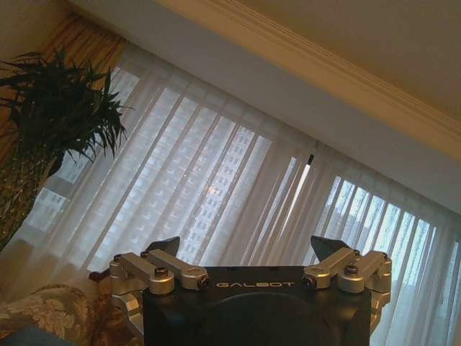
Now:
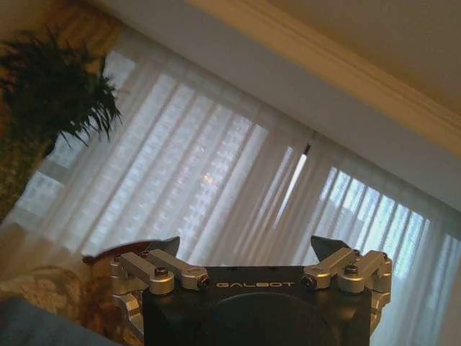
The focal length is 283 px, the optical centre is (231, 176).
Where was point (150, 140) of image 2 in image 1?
[154, 151]
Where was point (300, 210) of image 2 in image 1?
[305, 221]
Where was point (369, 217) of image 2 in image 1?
[375, 225]
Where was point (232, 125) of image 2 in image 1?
[236, 136]
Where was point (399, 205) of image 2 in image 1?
[405, 213]
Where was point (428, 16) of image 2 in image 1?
[427, 28]
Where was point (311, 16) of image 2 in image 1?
[311, 29]
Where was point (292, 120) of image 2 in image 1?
[294, 131]
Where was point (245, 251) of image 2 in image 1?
[252, 261]
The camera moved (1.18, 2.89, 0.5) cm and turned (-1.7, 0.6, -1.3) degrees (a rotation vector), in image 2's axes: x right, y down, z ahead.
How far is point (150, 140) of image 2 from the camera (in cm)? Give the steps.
Match in image 1: (154, 151)
Lens distortion: small
With the camera's turn undone = (154, 151) rotated by (1.7, -0.6, 1.3) degrees = (151, 141)
Shift in x = 151 - 150 = 1 px, too small to triangulate
Estimated depth ~ 236.1 cm
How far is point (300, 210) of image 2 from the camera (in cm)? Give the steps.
Match in image 1: (305, 221)
Lens distortion: small
With the camera's turn undone = (305, 221) rotated by (1.7, -0.6, 1.3) degrees = (301, 214)
Shift in y = 214 - 210 = 4 px, too small to triangulate
Estimated depth ~ 251.6 cm
